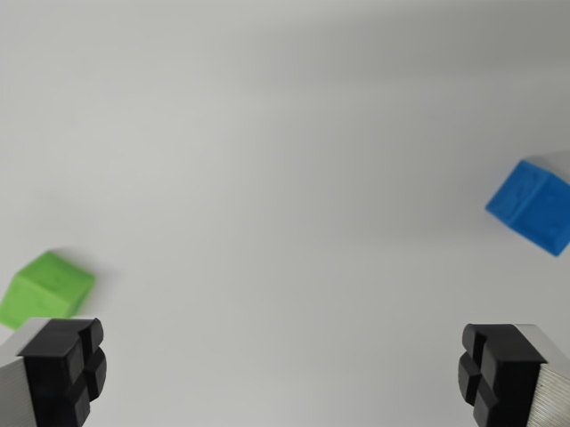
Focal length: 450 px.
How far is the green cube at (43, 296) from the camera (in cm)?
40.6
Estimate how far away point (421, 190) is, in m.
0.420
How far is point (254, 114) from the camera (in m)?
0.403
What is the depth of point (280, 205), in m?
0.428
